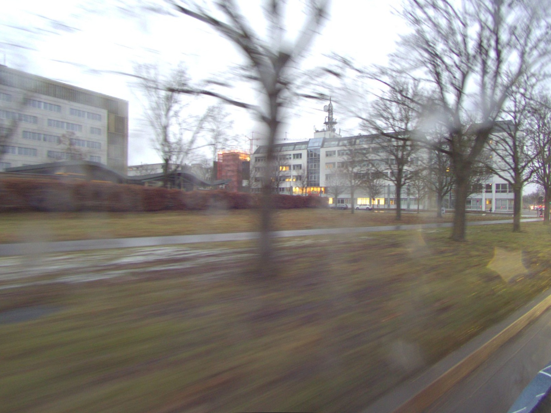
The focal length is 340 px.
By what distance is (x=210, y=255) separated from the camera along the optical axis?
858cm

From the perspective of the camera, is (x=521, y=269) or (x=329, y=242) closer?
(x=521, y=269)

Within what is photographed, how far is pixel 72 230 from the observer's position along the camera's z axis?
44.9 feet

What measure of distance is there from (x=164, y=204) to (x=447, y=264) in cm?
2533

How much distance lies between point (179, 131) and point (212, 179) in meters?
9.92

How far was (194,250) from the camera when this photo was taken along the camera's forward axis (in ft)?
30.1

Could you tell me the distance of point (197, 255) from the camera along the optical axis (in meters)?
8.56

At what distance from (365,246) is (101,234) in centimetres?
919

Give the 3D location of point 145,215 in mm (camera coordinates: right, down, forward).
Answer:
(-9851, 657, 25852)

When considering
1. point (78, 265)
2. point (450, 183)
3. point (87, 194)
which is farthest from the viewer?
point (450, 183)

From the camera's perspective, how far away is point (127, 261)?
773 centimetres

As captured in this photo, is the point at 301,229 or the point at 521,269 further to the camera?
the point at 301,229

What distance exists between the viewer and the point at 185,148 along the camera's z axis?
37.7 m

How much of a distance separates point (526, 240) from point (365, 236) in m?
6.37

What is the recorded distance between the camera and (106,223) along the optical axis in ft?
58.4

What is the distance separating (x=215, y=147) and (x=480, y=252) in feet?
108

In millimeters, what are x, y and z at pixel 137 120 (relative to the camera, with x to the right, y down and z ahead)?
(-3694, -2219, 9165)

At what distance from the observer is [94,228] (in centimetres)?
1558

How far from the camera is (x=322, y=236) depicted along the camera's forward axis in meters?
13.3

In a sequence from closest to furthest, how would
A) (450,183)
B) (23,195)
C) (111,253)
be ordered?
(111,253) → (23,195) → (450,183)

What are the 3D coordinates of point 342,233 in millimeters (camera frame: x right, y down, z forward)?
(2973, 1136, 15221)

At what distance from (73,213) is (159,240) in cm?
1519

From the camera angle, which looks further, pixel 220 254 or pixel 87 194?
pixel 87 194
